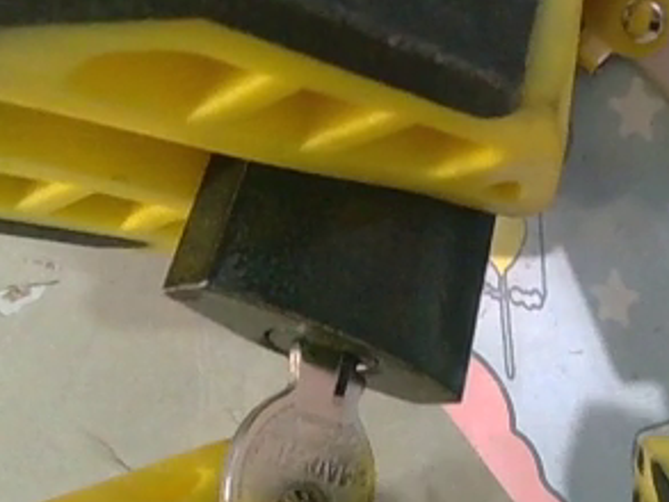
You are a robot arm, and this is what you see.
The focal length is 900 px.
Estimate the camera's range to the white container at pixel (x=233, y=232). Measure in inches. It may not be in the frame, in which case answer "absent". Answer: absent
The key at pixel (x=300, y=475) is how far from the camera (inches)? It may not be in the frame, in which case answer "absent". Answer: 3.3
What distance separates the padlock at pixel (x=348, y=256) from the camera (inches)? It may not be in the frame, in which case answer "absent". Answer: 3.2
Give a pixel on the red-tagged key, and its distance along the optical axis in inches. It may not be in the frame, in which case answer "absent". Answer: absent
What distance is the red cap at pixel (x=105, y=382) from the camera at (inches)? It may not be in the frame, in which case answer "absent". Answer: absent
